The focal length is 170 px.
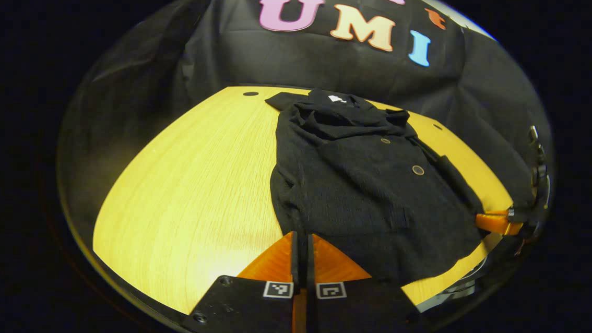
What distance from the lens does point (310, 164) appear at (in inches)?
8.43

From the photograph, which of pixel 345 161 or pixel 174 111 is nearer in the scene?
pixel 345 161

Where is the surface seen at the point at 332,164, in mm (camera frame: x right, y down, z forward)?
(47, -3, 209)

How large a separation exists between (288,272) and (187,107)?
927mm

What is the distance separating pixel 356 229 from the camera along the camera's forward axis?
0.468ft

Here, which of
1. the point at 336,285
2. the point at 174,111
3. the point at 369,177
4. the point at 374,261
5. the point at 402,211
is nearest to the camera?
the point at 336,285

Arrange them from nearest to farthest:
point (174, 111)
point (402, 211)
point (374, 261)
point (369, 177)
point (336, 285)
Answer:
point (336, 285) < point (374, 261) < point (402, 211) < point (369, 177) < point (174, 111)

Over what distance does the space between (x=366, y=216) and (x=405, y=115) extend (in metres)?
0.32

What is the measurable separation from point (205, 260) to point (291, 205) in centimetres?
10.6

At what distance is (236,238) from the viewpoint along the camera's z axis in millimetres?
132

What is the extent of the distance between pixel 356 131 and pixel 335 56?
62.7 cm

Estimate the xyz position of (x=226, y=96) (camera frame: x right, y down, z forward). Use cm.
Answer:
(-22.5, -25.1, 45.1)

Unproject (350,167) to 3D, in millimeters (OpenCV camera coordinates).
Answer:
(66, 2, 195)

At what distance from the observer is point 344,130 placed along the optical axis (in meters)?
0.28

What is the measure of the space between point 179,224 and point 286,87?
0.80m

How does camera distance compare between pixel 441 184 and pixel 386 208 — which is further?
pixel 441 184

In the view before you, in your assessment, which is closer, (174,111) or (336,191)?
(336,191)

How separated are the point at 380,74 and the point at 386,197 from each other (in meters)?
0.83

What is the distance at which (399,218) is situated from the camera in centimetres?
14.5

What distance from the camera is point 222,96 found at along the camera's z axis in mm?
456

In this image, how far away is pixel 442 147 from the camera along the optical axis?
35.7 centimetres

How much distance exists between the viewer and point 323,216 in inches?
6.04

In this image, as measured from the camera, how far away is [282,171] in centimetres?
19.9
